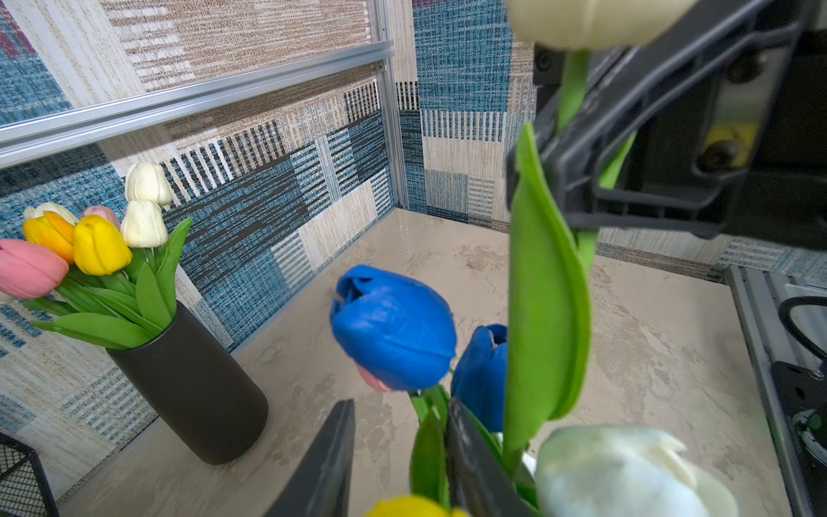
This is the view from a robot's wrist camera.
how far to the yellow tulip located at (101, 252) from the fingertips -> It's 28.1 centimeters.
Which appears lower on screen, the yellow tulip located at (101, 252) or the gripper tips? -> The gripper tips are lower in the shot.
